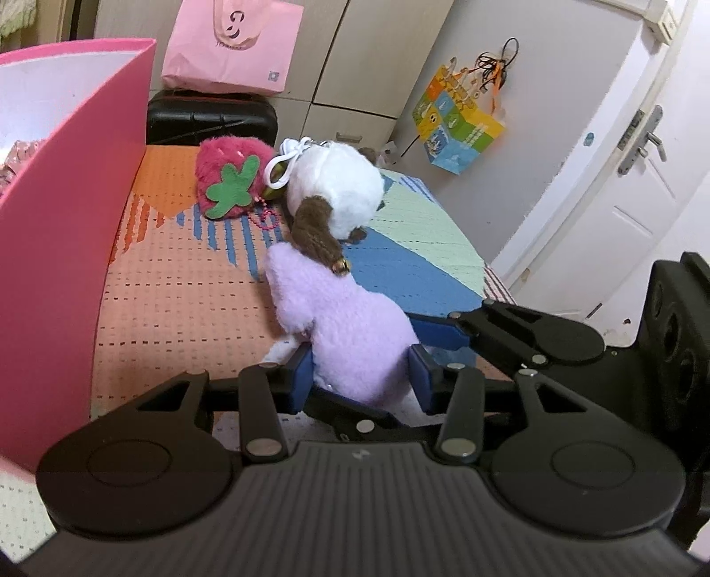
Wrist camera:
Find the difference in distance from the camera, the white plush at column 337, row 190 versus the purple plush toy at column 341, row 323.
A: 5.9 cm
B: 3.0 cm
A
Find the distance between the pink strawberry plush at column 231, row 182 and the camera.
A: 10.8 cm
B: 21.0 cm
B
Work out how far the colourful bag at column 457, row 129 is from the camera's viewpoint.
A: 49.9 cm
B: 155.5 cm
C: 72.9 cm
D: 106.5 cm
C
